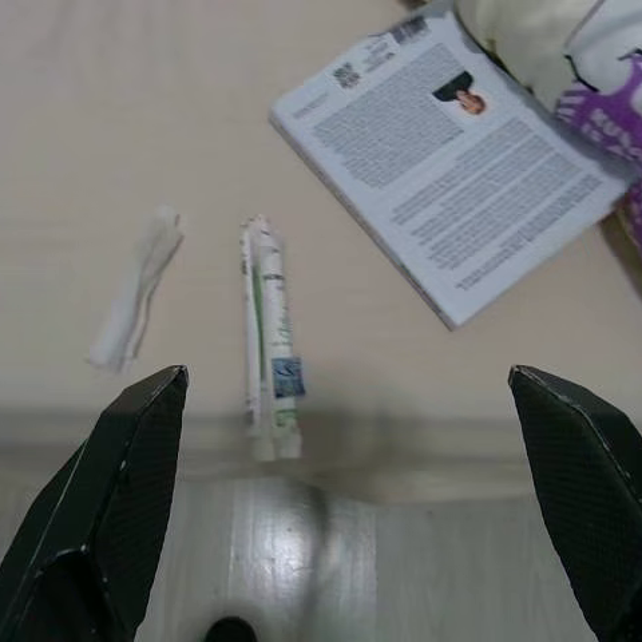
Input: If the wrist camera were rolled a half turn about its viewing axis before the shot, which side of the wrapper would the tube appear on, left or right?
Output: left
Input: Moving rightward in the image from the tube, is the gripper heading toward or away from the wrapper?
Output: away from
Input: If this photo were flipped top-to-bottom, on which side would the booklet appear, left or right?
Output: right
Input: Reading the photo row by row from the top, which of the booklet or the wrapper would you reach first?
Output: the booklet
